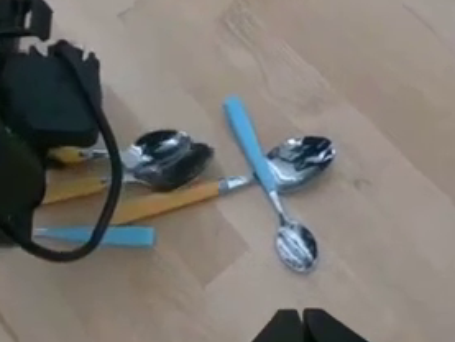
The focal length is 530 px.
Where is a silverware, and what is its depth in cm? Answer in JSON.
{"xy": [298, 244], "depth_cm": 39.8}
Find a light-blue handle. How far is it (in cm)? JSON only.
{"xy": [235, 110], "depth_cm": 43.6}
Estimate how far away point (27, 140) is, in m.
0.329
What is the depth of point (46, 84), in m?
0.333
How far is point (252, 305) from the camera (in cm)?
40.5
